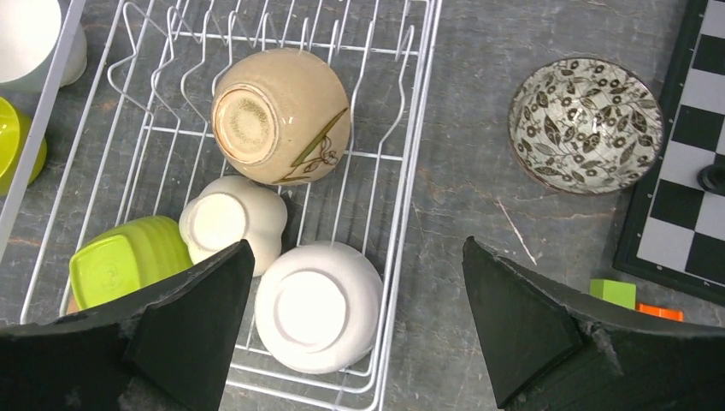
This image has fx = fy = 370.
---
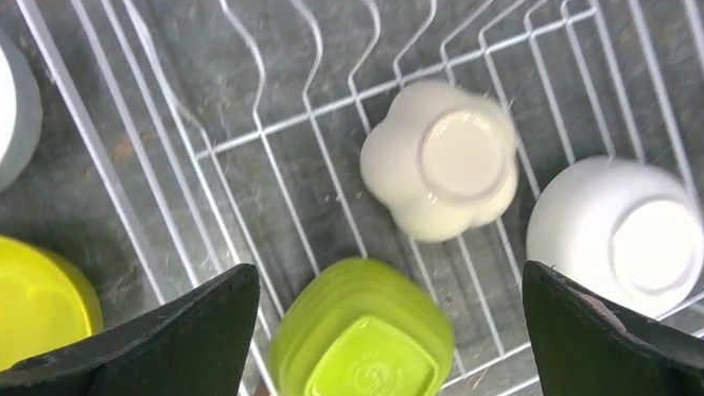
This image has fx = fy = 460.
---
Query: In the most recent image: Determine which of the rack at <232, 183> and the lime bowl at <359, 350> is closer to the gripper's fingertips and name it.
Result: The lime bowl.
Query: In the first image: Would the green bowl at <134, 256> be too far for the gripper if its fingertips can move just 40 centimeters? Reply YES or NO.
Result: NO.
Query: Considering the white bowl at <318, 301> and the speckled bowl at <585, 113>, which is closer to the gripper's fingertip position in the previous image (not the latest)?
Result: The white bowl.
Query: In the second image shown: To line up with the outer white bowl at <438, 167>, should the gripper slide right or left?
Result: Right.
